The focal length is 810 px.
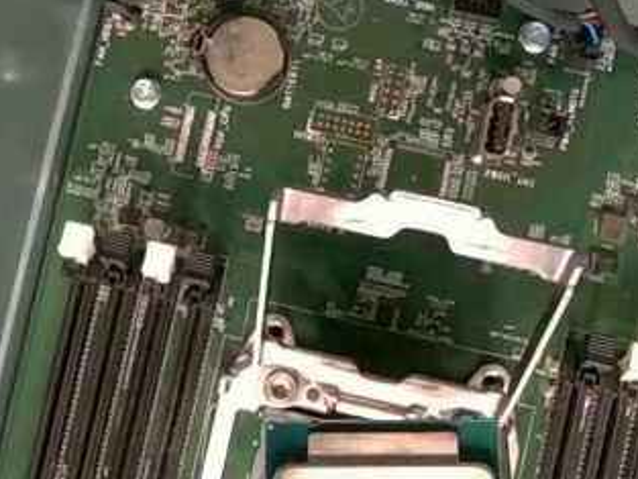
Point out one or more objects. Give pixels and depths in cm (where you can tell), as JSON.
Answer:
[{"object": "coin battery", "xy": [245, 56], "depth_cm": 20.0}, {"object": "cpu cover", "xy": [416, 219]}]

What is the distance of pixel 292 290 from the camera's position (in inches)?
8.07

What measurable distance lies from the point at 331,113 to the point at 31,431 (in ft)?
0.366

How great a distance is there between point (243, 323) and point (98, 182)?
2.05 inches

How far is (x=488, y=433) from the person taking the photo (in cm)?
15.5

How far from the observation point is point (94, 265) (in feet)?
0.656

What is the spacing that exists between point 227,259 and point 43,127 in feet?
0.182

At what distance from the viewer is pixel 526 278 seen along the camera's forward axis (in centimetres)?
20.2

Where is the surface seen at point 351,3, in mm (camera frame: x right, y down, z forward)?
(8, -61, 205)

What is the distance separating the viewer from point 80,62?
0.670ft

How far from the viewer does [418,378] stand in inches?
7.72

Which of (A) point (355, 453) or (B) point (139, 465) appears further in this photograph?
(B) point (139, 465)

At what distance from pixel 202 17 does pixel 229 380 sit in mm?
93

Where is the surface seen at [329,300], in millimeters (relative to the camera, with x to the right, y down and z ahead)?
(3, 15, 205)

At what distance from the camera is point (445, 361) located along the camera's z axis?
20.3cm

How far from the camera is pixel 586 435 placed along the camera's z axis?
199 mm

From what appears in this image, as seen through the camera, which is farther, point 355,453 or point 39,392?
point 39,392
